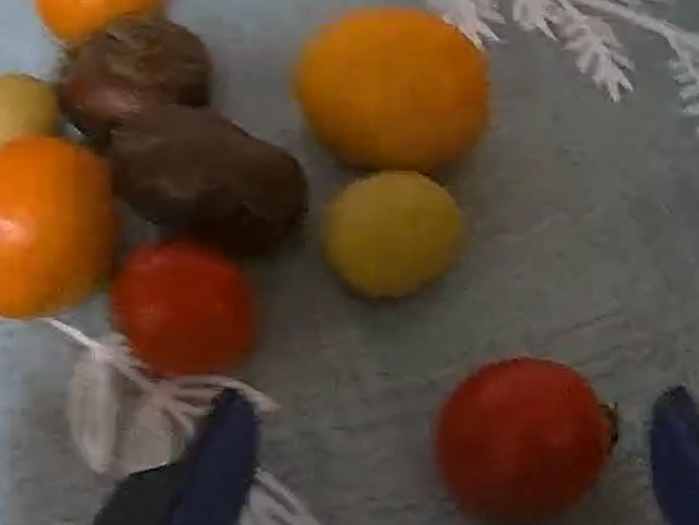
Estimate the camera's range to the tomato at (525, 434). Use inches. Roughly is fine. 4in
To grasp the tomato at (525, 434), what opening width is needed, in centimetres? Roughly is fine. 3cm
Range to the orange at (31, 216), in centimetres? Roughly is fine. 12cm
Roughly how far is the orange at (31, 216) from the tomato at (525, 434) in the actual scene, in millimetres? 98mm
